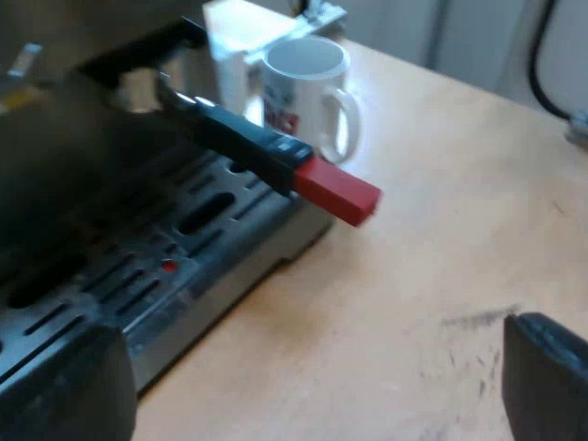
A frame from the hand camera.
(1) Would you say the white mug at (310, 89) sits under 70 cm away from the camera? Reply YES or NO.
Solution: YES.
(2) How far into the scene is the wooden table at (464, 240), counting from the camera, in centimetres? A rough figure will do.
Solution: Somewhere near 50 cm.
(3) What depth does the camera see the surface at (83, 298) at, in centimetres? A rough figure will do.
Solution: It's roughly 37 cm from the lens.
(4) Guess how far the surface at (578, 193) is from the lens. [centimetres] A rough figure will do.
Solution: Estimated at 55 cm.
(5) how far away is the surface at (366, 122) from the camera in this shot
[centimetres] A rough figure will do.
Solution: It's about 63 cm away.
